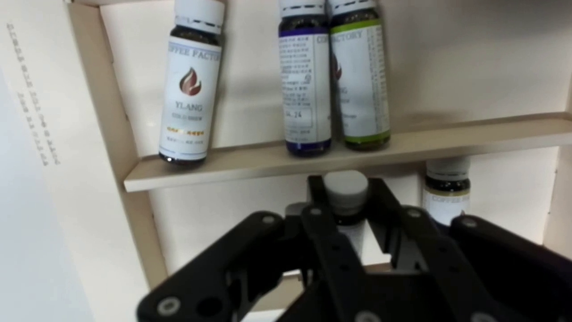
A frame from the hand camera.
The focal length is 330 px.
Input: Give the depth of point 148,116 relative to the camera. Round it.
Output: Roughly 18 cm
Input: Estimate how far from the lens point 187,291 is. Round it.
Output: Roughly 8 cm
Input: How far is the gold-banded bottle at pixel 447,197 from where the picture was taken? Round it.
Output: Roughly 18 cm
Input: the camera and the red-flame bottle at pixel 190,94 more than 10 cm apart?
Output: Yes
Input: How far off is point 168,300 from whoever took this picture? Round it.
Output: Roughly 8 cm
